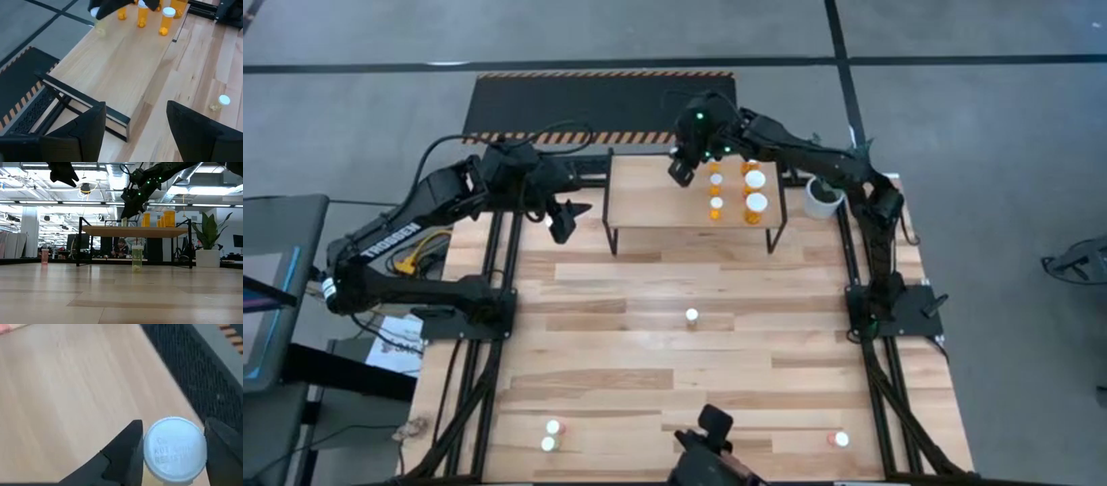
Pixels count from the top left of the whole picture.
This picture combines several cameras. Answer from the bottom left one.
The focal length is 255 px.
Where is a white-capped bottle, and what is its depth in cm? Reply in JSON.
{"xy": [175, 450], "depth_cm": 9.7}
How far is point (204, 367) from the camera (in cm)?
70.6
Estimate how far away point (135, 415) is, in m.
0.184
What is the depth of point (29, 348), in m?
0.206
